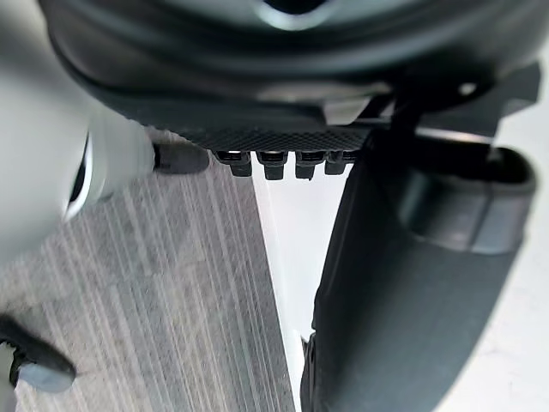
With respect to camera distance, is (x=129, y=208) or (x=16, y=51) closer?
(x=16, y=51)

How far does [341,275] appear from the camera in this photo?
2.07 inches

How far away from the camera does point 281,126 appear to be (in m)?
0.06

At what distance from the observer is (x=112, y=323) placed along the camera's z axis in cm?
56.0

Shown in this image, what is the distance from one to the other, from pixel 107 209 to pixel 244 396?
57.8cm

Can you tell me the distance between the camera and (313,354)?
0.07 m

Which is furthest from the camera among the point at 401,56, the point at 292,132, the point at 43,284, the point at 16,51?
the point at 43,284

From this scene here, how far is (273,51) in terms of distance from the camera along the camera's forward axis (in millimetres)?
44

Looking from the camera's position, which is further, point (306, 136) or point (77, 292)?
point (77, 292)

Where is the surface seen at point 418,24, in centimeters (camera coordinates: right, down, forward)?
(2.1, -3.0, 4.0)

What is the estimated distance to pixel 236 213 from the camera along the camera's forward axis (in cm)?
64.4

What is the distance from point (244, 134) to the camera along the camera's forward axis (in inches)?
2.67

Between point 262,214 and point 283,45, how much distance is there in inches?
23.98

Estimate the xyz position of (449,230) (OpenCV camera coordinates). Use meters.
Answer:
(0.025, 0.002, 0.040)

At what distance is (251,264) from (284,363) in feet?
1.00

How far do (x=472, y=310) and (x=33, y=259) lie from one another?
2.337 feet

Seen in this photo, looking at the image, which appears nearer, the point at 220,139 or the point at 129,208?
the point at 220,139

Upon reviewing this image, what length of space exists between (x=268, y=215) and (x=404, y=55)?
22.02 inches

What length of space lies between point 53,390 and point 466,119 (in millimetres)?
819

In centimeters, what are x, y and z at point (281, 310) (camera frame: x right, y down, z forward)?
(-1.4, 24.7, 66.8)

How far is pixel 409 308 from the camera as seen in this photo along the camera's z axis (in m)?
0.04

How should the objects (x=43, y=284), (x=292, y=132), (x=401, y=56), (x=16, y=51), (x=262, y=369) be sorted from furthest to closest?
(x=262, y=369) > (x=43, y=284) > (x=16, y=51) > (x=292, y=132) > (x=401, y=56)

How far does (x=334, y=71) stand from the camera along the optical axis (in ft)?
0.15
